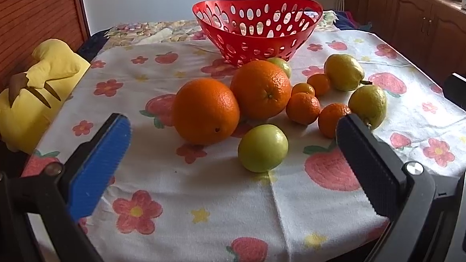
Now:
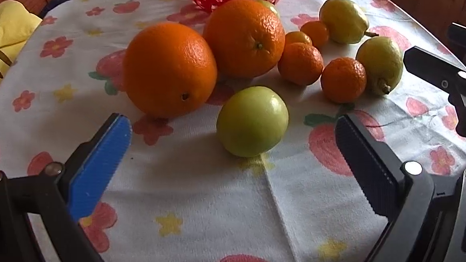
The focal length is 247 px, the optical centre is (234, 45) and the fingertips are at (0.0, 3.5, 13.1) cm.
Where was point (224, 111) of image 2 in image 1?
[242, 141]
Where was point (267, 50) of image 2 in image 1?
[275, 99]
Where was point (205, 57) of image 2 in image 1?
[232, 104]
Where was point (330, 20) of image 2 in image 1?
[331, 72]
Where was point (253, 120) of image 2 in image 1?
[262, 147]
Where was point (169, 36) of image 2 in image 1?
[207, 88]
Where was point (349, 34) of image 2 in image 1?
[347, 83]
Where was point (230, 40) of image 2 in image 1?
[249, 92]
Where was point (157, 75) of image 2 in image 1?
[198, 115]
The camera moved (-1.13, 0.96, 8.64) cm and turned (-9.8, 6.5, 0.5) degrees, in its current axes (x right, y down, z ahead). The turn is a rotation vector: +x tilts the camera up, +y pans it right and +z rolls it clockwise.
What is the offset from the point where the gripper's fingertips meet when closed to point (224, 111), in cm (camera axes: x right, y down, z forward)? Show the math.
Match in image 1: (242, 141)
Lens distortion: too large to triangulate
Depth ≈ 17.0 cm
Right of the camera ≈ -0.8 cm
Down from the camera ≈ 4.7 cm
Offset = (right, down, depth) − fingertips = (-0.8, 4.7, 17.0) − (0.0, 3.5, 13.1) = (-0.8, 1.2, 3.9) cm
If I closed now, would that point be between the fingertips? no
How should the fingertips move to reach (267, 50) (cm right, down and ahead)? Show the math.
Match in image 1: (275, 99)
Lens distortion: too large to triangulate
Depth ≈ 20.3 cm
Right of the camera = (x − centre x) × depth / focal length = (267 − 234) × 20.3 / 247 = 2.7 cm
Down from the camera = (y − centre y) × depth / focal length = (50 − 45) × 20.3 / 247 = 0.4 cm
Offset = (right, down, depth) − fingertips = (2.7, 0.4, 20.3) − (0.0, 3.5, 13.1) = (2.7, -3.1, 7.2) cm
If I closed now, would that point be between the fingertips? no
